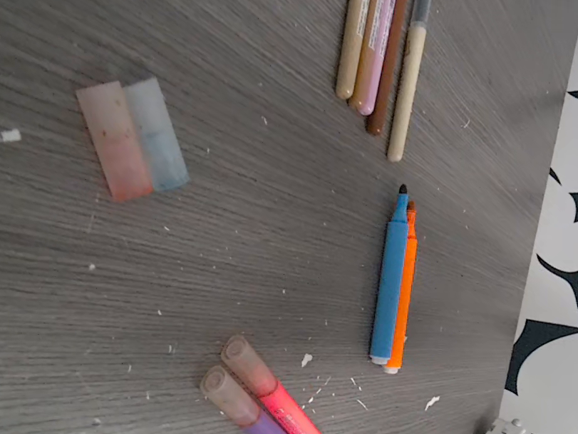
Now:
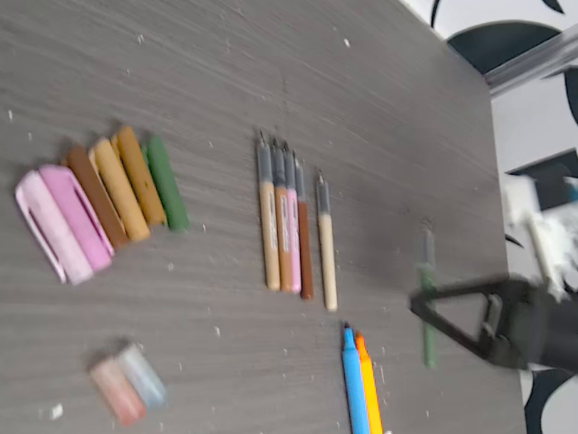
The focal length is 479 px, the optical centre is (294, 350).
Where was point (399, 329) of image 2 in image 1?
[443, 220]
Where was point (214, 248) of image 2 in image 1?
out of view
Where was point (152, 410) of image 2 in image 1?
[159, 197]
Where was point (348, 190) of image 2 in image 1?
[445, 13]
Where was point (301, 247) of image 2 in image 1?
[386, 56]
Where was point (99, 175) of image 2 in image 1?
out of view
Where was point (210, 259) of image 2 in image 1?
[279, 8]
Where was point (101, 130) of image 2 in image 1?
out of view
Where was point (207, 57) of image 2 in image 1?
out of view
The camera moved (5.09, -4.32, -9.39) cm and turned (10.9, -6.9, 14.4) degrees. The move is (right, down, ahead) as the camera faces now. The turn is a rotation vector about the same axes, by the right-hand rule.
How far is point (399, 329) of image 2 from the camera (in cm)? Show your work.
Same point in image 1: (443, 220)
Lens distortion: small, but non-square pixels can throw off triangulation
Estimated depth ≈ 52.7 cm
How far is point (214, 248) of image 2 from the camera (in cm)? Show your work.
Same point in image 1: out of view, so can't triangulate
Estimated depth ≈ 35.7 cm
